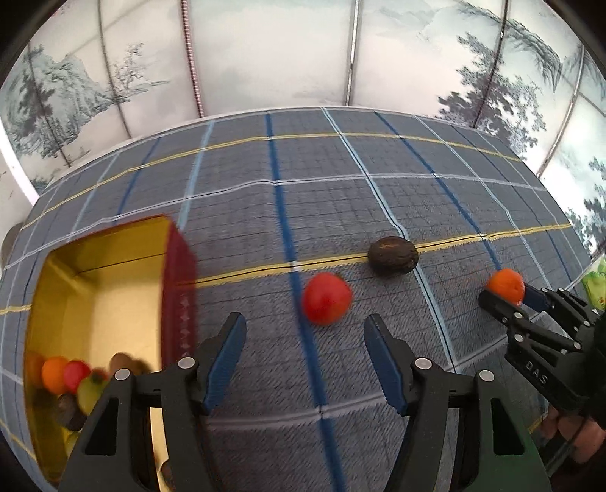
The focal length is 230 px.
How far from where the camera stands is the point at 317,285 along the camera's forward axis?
0.14 meters

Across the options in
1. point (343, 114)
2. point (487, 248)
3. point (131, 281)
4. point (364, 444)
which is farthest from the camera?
point (343, 114)

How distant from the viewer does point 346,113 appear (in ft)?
1.19

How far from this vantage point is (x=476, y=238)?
203 mm

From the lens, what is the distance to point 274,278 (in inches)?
6.86

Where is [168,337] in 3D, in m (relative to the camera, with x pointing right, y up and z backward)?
(-0.073, -0.044, -0.105)

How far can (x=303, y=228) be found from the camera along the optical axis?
203 millimetres

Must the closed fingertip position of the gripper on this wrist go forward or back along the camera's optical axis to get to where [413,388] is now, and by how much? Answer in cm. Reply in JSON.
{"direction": "back", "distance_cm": 6.8}

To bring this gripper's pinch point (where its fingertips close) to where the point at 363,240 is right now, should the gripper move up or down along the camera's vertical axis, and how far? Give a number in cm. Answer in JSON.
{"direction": "up", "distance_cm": 4.8}

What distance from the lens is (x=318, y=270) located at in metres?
0.18

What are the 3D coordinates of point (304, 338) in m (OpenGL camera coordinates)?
(0.001, -0.056, -0.150)

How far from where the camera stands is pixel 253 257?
18.5cm

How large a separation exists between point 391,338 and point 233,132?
351mm

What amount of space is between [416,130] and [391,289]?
34.0 cm

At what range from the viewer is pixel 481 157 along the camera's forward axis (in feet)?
1.06

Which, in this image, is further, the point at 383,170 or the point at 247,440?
the point at 383,170

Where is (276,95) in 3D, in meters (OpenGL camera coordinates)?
(-0.088, 0.513, -0.612)

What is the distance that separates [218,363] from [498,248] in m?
0.29

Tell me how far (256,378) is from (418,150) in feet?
1.18

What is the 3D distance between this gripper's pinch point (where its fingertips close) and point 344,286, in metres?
0.03

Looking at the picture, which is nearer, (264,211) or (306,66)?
(264,211)

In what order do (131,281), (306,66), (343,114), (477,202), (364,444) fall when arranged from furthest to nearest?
1. (306,66)
2. (343,114)
3. (477,202)
4. (131,281)
5. (364,444)

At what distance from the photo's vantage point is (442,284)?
0.571ft

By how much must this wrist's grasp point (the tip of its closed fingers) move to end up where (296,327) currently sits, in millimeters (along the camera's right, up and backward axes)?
(-5, -14, -23)

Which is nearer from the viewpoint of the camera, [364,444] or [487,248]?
[364,444]

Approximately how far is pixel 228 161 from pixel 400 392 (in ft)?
0.96

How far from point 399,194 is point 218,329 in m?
0.22
